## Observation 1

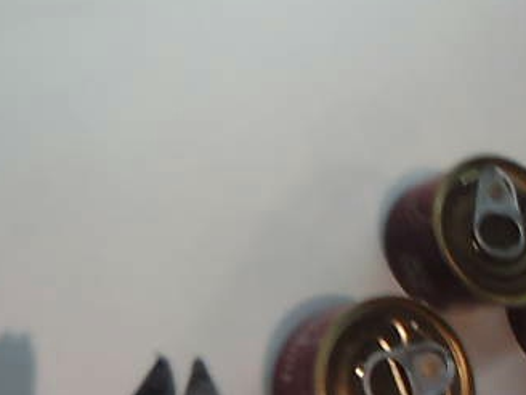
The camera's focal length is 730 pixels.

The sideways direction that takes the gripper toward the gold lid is right.
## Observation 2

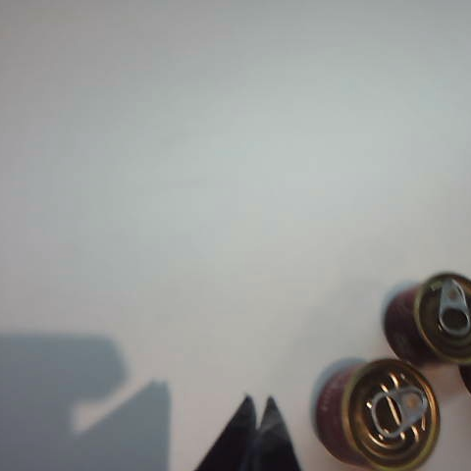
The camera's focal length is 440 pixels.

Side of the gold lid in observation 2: right.
